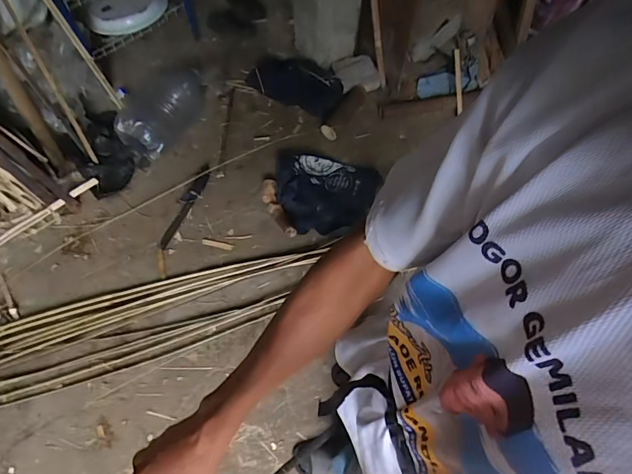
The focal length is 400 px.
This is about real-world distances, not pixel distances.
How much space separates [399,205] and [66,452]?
1.440 metres

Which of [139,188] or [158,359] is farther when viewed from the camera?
[139,188]

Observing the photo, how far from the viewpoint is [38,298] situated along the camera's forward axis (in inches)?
57.99

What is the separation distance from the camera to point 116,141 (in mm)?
1726

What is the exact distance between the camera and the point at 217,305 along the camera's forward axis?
58.05 inches

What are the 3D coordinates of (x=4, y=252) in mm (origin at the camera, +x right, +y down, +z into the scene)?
(-1209, 60, 1553)

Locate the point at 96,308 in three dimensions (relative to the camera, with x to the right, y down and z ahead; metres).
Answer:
(-0.797, 0.258, 1.451)

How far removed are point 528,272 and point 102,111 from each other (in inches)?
82.32

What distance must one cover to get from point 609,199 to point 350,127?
1.617 metres

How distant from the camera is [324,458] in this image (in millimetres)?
1221

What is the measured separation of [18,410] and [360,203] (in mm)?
1397

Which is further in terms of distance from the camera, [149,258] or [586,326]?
[149,258]

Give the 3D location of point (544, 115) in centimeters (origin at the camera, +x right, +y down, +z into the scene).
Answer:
(12.8, -6.8, 22.5)

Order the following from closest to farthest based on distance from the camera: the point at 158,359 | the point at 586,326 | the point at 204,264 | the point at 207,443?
the point at 586,326 < the point at 207,443 < the point at 158,359 < the point at 204,264

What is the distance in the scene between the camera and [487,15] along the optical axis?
1.778m

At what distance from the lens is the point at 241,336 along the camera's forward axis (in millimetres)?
1429

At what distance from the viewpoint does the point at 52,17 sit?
4.895 ft

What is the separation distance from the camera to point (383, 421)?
1.531ft

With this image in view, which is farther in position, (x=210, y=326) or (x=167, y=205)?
(x=167, y=205)

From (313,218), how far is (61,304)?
3.270 ft

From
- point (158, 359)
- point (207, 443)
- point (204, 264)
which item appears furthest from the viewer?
point (204, 264)

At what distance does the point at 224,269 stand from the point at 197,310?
0.595 feet

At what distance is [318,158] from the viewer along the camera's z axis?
5.613 ft
